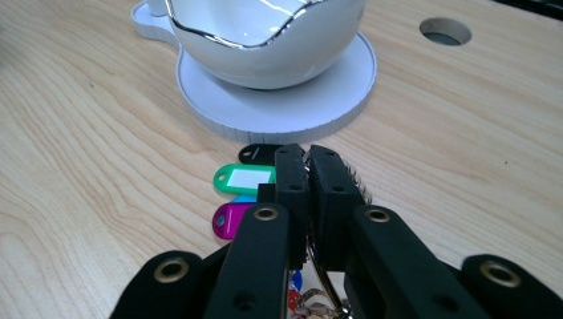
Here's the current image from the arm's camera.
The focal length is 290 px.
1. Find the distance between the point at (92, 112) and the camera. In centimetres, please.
23.6 cm
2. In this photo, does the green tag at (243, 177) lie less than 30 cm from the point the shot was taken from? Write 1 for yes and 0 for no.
1
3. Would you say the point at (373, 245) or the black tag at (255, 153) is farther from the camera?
The black tag at (255, 153)
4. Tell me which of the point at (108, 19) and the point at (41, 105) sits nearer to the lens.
The point at (41, 105)
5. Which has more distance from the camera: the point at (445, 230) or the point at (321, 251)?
The point at (445, 230)
